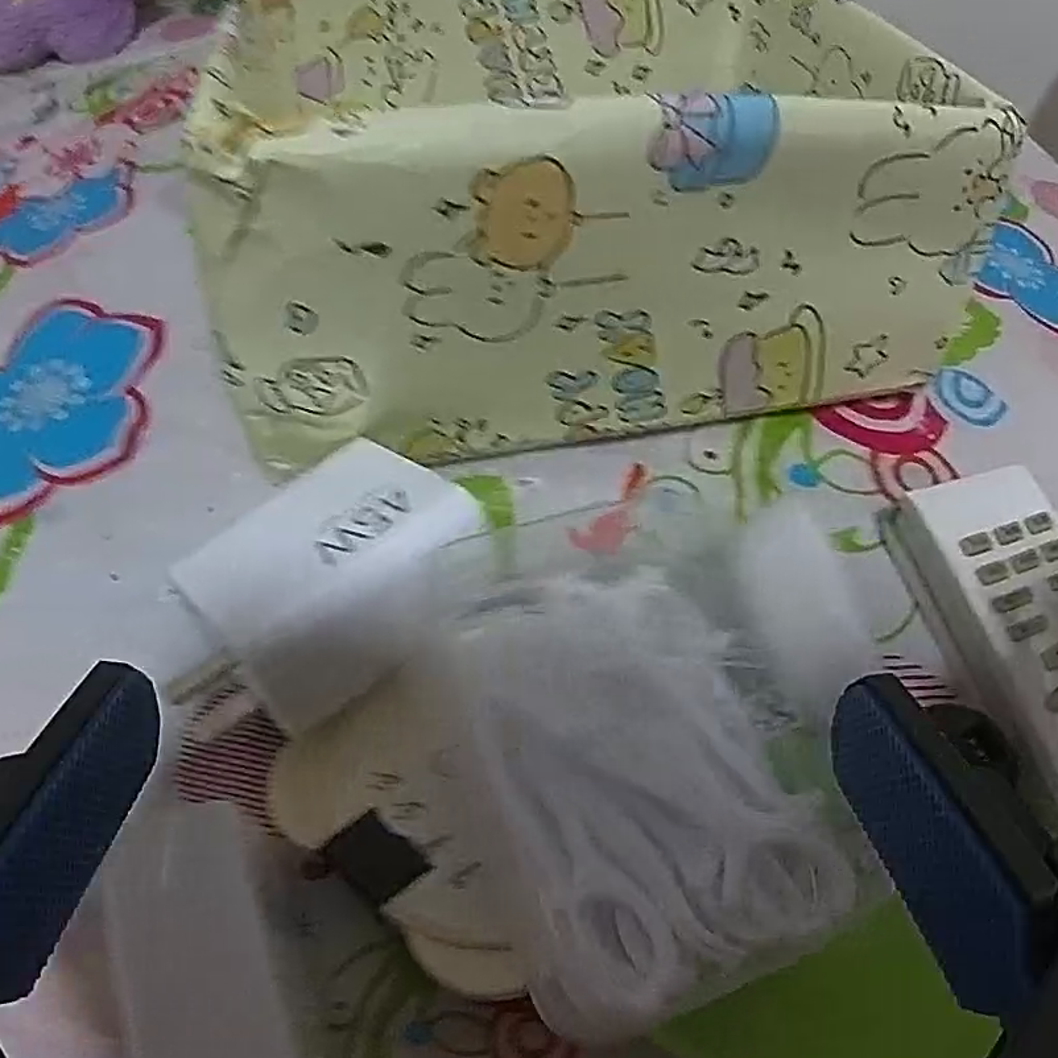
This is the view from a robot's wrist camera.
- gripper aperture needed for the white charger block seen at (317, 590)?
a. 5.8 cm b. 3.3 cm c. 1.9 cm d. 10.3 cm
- a
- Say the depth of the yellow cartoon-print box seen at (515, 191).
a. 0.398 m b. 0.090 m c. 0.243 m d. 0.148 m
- d
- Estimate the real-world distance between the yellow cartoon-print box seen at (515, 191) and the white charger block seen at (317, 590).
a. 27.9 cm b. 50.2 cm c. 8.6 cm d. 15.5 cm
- c
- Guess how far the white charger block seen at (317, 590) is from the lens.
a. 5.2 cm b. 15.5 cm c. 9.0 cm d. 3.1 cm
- b
